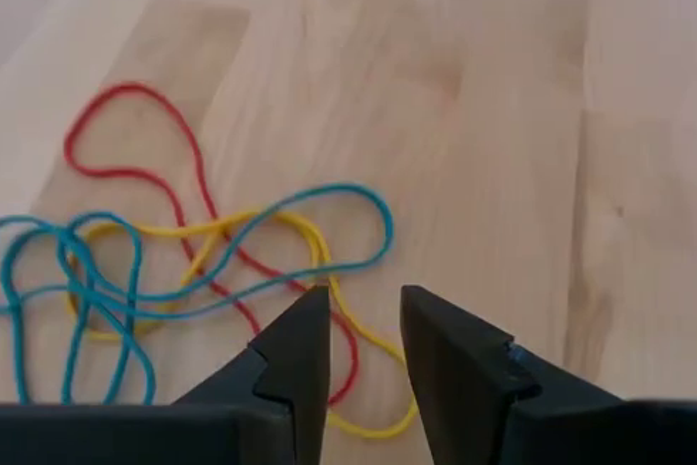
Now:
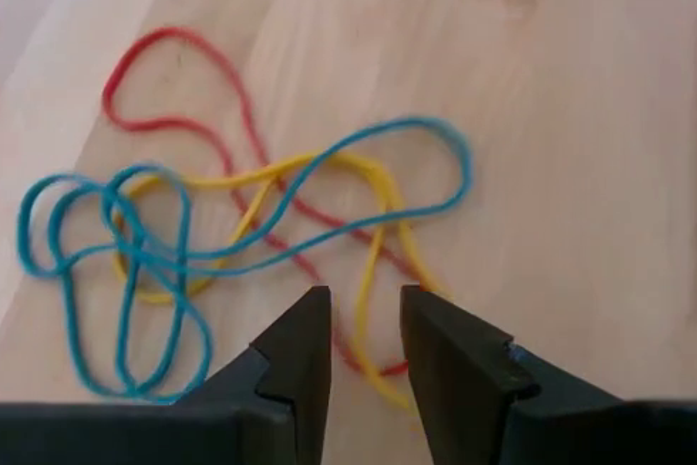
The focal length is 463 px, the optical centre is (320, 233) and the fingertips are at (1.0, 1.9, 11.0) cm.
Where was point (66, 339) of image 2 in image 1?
[12, 372]
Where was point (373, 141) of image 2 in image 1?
[311, 202]
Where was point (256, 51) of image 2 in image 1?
[211, 112]
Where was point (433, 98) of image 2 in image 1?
[364, 167]
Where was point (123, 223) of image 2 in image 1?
[77, 265]
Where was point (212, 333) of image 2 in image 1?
[156, 372]
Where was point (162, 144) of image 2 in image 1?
[119, 192]
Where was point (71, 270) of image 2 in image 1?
[22, 308]
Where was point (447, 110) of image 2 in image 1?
[375, 178]
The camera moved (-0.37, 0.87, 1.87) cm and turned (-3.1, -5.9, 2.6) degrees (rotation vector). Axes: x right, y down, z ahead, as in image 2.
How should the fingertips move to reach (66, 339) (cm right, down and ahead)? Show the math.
Match in image 1: (12, 372)
Lens distortion: small
Without the rotation = (12, 372) rotated by (3.1, 5.9, -2.6) degrees = (86, 350)
Parallax in x = 86 − 66 = 20 px
Pixels from centre = 86 − 320 = -234 px
Depth = (focal length × move right − pixels from centre × move ahead) / parallax = (463 × (-0.37) − (-234) × 1.87) / 20 = (-171.31 − (-437.58)) / 20 = 266.27 / 20 = 13.3 cm
Right of the camera = (x − centre x) × depth / focal length = (66 − 320) × 13.3 / 463 = -7.3 cm
Down from the camera = (y − centre y) × depth / focal length = (339 − 233) × 13.3 / 463 = 3.0 cm
Offset = (right, down, depth) − fingertips = (-7.3, 3.0, 13.3) − (1.0, 1.9, 11.0) = (-8.3, 1.1, 2.3) cm
Between the fingers? no
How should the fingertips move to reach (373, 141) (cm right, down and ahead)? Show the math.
Match in image 1: (311, 202)
Lens distortion: small
Without the rotation = (311, 202) rotated by (3.1, 5.9, -2.6) degrees = (357, 176)
Parallax in y = 176 − 141 = 35 px
Pixels from centre = 176 − 233 = -57 px
Depth = (focal length × move down − pixels from centre × move ahead) / parallax = (463 × 0.87 − (-57) × 1.87) / 35 = (402.81 − (-106.59)) / 35 = 509.4 / 35 = 14.6 cm
Right of the camera = (x − centre x) × depth / focal length = (373 − 320) × 14.6 / 463 = 1.7 cm
Down from the camera = (y − centre y) × depth / focal length = (141 − 233) × 14.6 / 463 = -2.9 cm
Offset = (right, down, depth) − fingertips = (1.7, -2.9, 14.6) − (1.0, 1.9, 11.0) = (0.7, -4.8, 3.6) cm
Between the fingers? no
